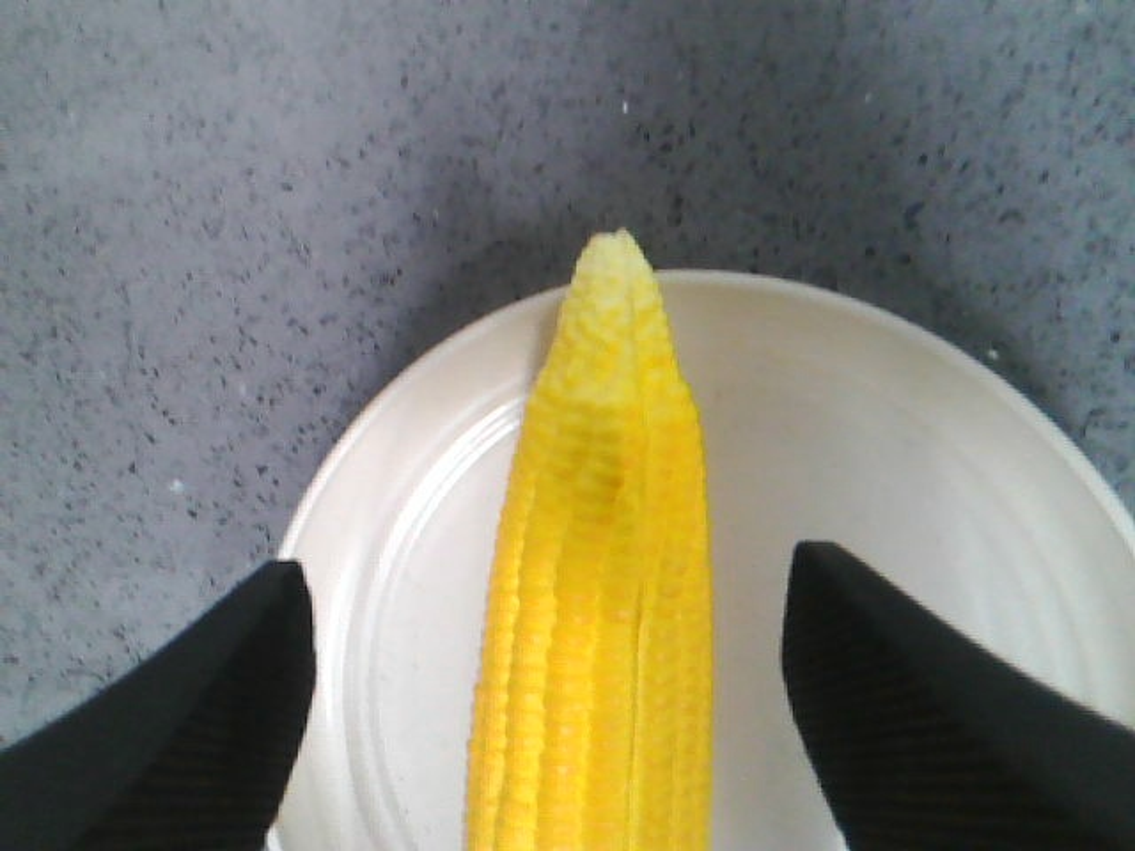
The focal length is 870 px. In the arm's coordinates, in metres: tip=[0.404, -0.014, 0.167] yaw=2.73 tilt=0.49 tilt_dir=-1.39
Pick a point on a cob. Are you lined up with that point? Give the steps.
Cob: at (589, 745)
Spot straight below the gripper: (609, 556)
Offset right in the picture: about -0.003 m
Offset up in the picture: about -0.034 m
Picture right, in the arm's axes = (cos(yaw), sin(yaw)) = (cos(2.73), sin(2.73)) = (-0.916, 0.400)
Picture up, in the arm's axes = (-sin(yaw), cos(yaw)) = (-0.400, -0.916)
Move = offset right * picture right + offset up * picture up = -0.003 * (-0.916, 0.400) + (-0.034) * (-0.400, -0.916) = (0.016, 0.030) m
New position = tip + move = (0.404, -0.014) + (0.016, 0.030) = (0.420, 0.016) m
Distance to move = sqrt(0.016^2 + 0.030^2) = 0.034 m
Lined up (within 0.02 m)? 0.034 >= 0.02, so no
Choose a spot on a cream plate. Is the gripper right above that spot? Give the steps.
Cream plate: at (857, 433)
Spot straight below the gripper: (609, 556)
Offset right in the picture: about 0.046 m
Offset up in the picture: about 0.022 m
Picture right, in the arm's axes = (cos(yaw), sin(yaw)) = (cos(2.73), sin(2.73)) = (-0.916, 0.400)
Picture up, in the arm's axes = (-sin(yaw), cos(yaw)) = (-0.400, -0.916)
Move = offset right * picture right + offset up * picture up = 0.046 * (-0.916, 0.400) + 0.022 * (-0.400, -0.916) = (-0.051, -0.002) m
New position = tip + move = (0.404, -0.014) + (-0.051, -0.002) = (0.353, -0.016) m
Distance to move = sqrt((-0.051)^2 + (-0.002)^2) = 0.051 m
Lined up (within 0.02 m)? 0.051 >= 0.02, so no
